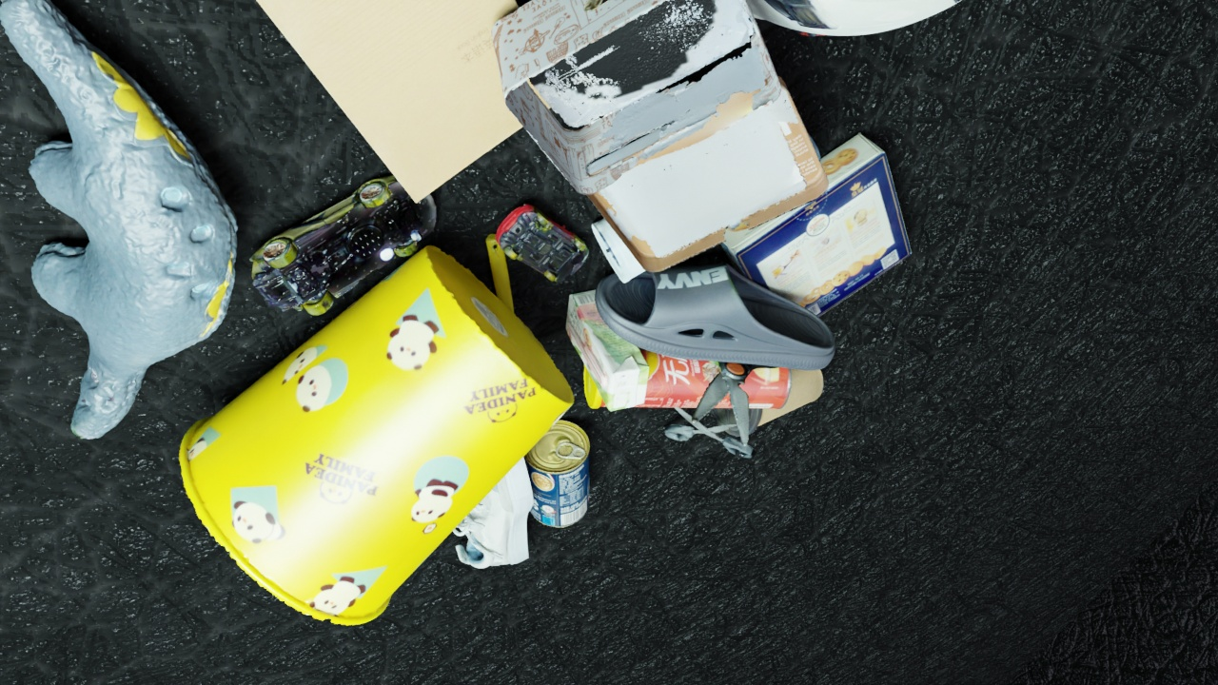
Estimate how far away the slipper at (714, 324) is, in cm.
87.0
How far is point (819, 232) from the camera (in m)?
0.921
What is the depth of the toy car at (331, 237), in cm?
71.1
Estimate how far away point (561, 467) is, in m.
0.973
